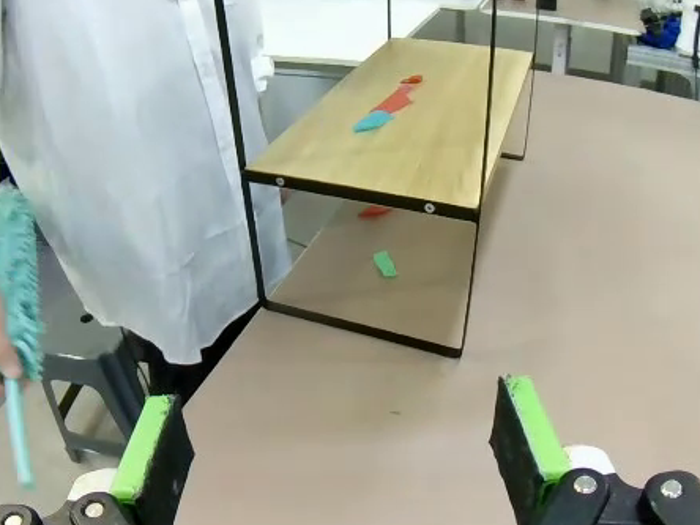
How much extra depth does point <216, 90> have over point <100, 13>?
around 17.5 cm
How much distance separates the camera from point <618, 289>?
around 57.6 cm
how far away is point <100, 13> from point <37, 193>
around 23.1 cm
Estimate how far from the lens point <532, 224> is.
around 67.2 cm
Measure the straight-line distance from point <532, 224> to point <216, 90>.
around 41.9 cm
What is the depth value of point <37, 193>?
around 59.9 cm
